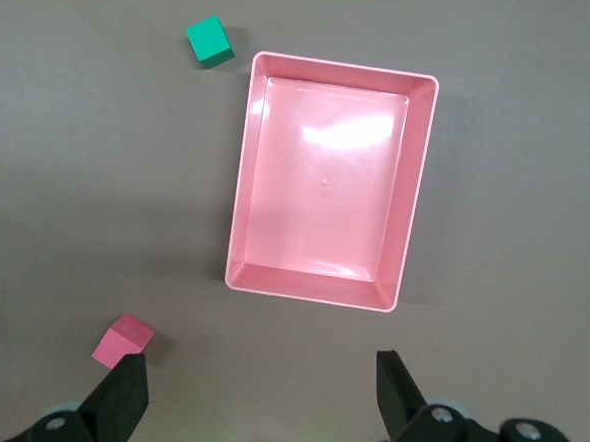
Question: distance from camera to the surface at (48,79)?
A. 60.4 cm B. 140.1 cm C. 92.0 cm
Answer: A

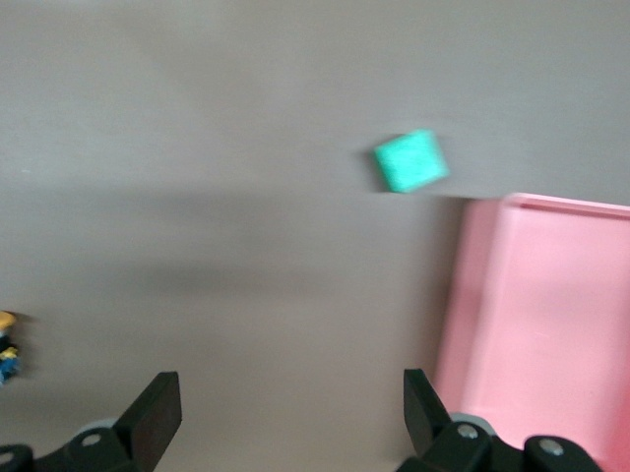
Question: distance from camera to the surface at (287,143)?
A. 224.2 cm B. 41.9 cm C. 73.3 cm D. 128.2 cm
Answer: B

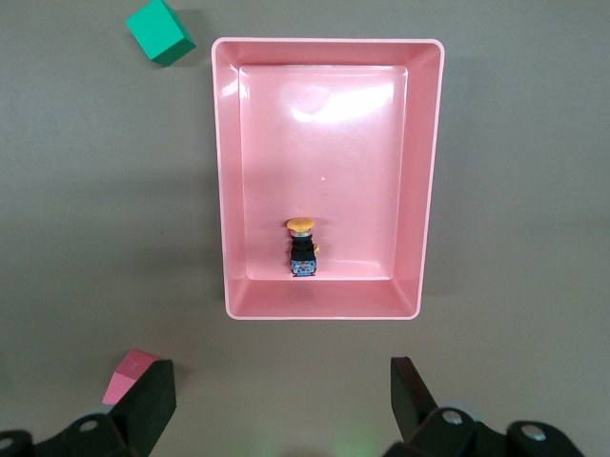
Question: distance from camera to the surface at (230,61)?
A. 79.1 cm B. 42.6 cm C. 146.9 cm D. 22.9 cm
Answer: B

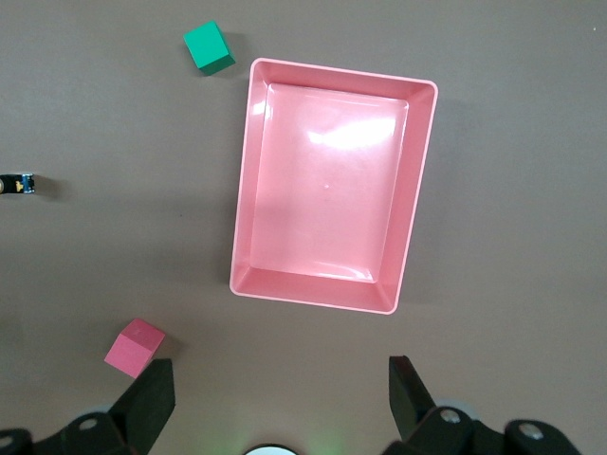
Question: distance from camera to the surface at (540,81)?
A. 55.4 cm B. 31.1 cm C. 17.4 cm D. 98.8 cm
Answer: A

